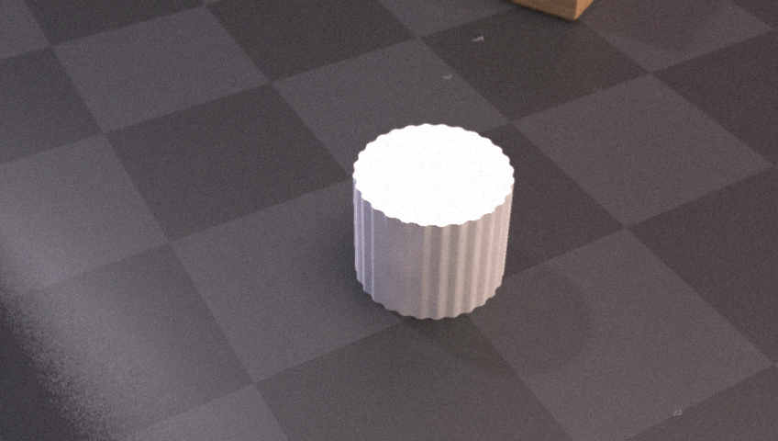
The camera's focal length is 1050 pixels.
Prompt: Range to the cap at column 431, row 220?
[A] 45 centimeters [B] 21 centimeters
Response: [B] 21 centimeters

Prompt: Need the farther of the surface at column 472, row 27 and the surface at column 347, row 204 from the camera.
[A] the surface at column 347, row 204 [B] the surface at column 472, row 27
Response: [B] the surface at column 472, row 27

Prompt: In this picture, how far from the camera is the surface at column 450, row 230?
[A] 84 centimeters [B] 33 centimeters [C] 21 centimeters [D] 53 centimeters
Response: [C] 21 centimeters

Prompt: Estimate the camera's range to the surface at column 459, row 214.
[A] 30 centimeters [B] 21 centimeters
Response: [B] 21 centimeters

Prompt: What's the range from the camera to the surface at column 143, row 31?
[A] 31 centimeters [B] 20 centimeters
Response: [A] 31 centimeters

Prompt: quick q: the surface at column 171, row 337 farther from cam than the surface at column 729, row 197?
[A] Yes [B] No
Response: [B] No

Prompt: Estimate how far the surface at column 729, row 197 lies from the surface at column 472, row 27 in the physical scene.
[A] 5 centimeters [B] 10 centimeters [C] 20 centimeters [D] 2 centimeters
Response: [B] 10 centimeters

Prompt: Determine the distance from the surface at column 347, row 204 to the cap at column 431, row 220.
[A] 5 centimeters [B] 3 centimeters [C] 1 centimeter [D] 2 centimeters
Response: [A] 5 centimeters

